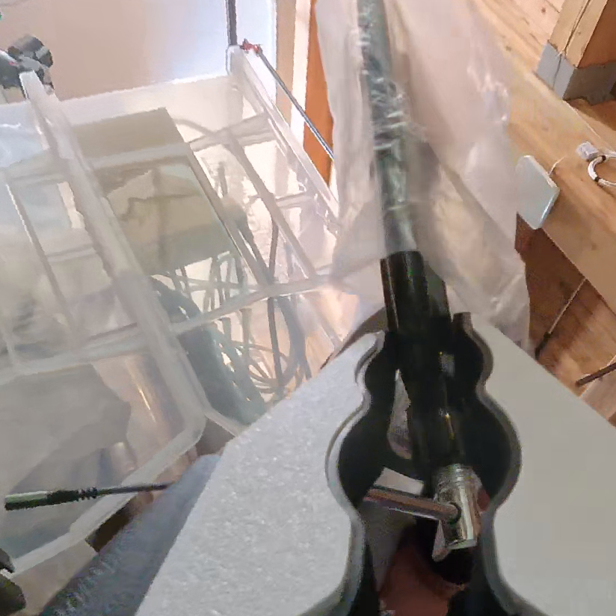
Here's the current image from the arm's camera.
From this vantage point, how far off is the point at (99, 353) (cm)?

The point at (99, 353) sits about 43.1 cm away.

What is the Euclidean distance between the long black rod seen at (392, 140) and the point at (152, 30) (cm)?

Roughly 506.2 cm in a straight line.

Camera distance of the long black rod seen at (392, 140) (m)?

Estimated at 0.145 m.

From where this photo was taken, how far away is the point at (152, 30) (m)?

About 4.763 m.

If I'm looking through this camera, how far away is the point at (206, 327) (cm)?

45.7 cm or so.

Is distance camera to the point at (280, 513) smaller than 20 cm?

yes

